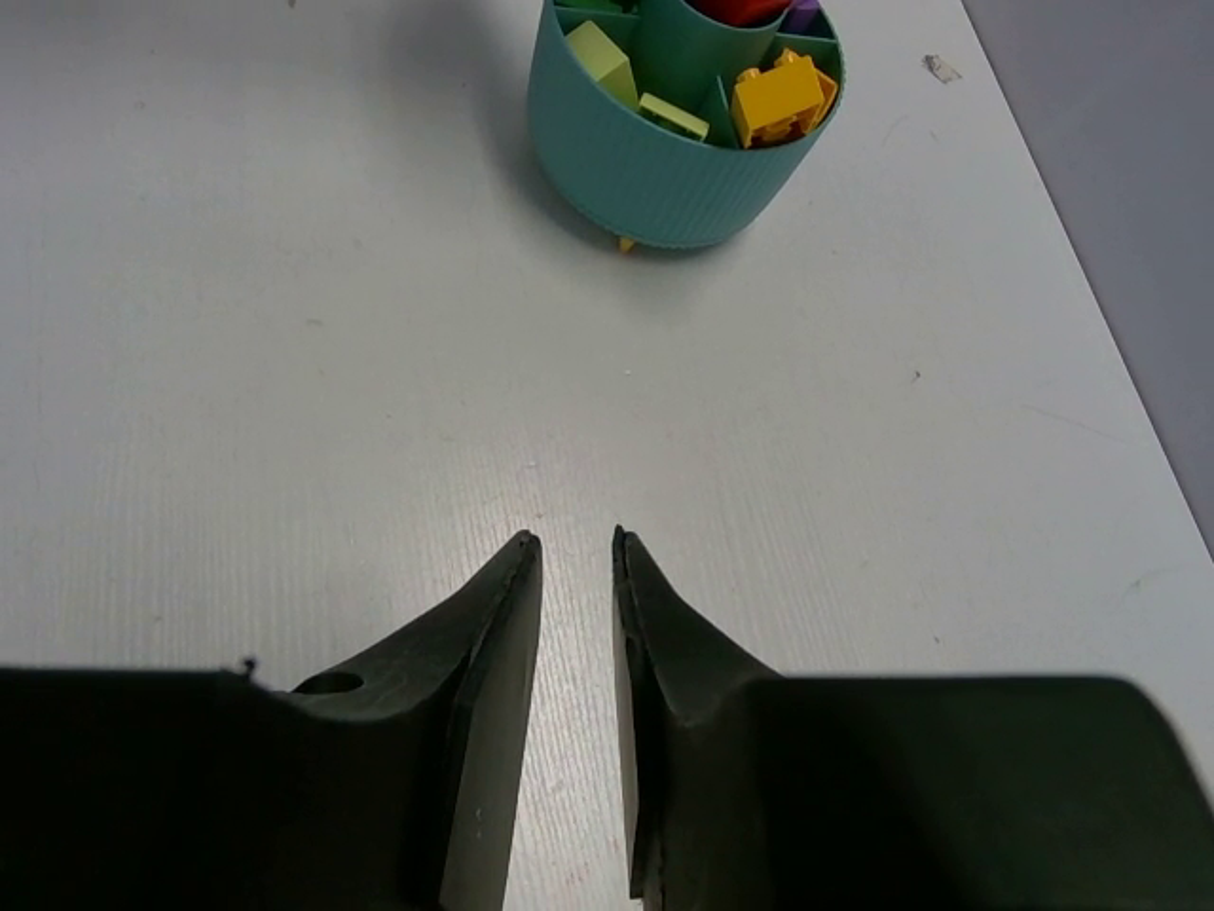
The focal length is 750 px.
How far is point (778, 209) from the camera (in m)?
0.448
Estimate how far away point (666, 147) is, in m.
0.321
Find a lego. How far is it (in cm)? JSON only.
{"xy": [778, 105], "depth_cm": 29.7}
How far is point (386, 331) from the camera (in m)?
0.354
